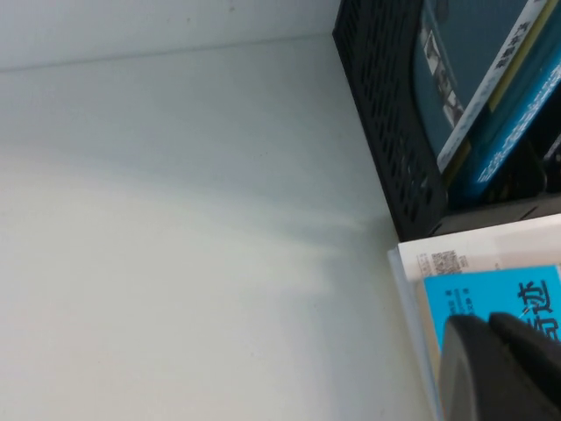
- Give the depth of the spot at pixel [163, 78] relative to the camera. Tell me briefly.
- The distance from the camera to the spot at pixel [163, 78] is 562 mm.
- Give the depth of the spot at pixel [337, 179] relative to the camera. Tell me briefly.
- The distance from the camera to the spot at pixel [337, 179] is 526 mm.
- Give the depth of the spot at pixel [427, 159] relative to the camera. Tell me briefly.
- The distance from the camera to the spot at pixel [427, 159] is 428 mm.
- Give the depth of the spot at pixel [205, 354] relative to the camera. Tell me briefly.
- The distance from the camera to the spot at pixel [205, 354] is 439 mm.
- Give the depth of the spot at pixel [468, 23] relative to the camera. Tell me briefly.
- The distance from the camera to the spot at pixel [468, 23] is 332 mm.
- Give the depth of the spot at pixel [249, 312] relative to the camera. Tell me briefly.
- The distance from the camera to the spot at pixel [249, 312] is 458 mm.
